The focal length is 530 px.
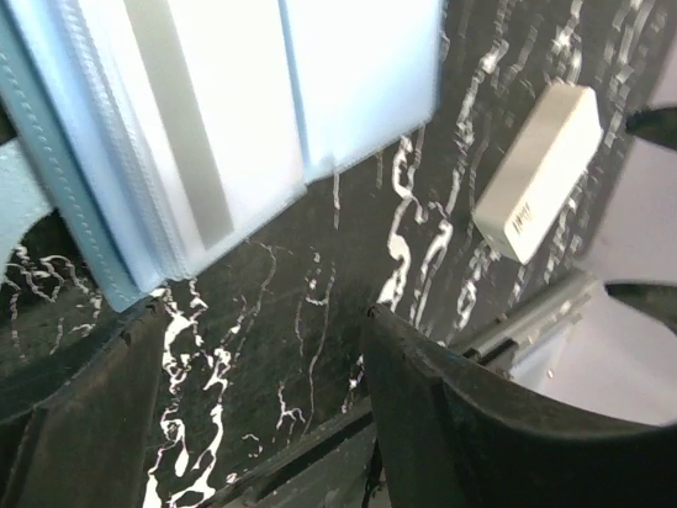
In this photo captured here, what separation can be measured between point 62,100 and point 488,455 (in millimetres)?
113

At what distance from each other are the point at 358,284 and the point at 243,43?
0.496 ft

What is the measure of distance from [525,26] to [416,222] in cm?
11.8

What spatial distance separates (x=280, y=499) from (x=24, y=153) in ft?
0.863

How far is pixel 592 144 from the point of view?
1.256 feet

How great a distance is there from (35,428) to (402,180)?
0.219 metres

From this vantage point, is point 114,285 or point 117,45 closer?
point 117,45

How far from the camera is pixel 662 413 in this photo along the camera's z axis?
0.637 m

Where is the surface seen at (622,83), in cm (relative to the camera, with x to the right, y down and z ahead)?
(22.4, -13.6, 45.3)

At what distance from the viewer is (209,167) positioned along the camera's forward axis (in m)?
0.154

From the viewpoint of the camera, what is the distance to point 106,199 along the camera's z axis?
0.446 feet

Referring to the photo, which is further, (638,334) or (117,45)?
(638,334)

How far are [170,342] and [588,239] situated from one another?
1.671 ft

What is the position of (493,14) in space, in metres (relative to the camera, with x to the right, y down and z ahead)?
(0.073, -0.115, 0.265)

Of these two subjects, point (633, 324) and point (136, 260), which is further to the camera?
point (633, 324)

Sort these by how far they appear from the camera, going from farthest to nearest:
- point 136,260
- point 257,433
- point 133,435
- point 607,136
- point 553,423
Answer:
point 607,136 → point 257,433 → point 136,260 → point 133,435 → point 553,423

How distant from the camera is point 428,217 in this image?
0.299 m

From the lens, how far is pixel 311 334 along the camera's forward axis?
0.259 metres

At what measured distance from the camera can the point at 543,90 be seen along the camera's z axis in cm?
34.5

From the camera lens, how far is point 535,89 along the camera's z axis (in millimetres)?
335

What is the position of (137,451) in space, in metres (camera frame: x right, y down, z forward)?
(-0.047, 0.046, 0.120)

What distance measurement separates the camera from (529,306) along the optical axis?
1.822 feet

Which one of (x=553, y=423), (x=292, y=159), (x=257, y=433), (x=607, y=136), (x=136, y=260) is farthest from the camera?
(x=607, y=136)
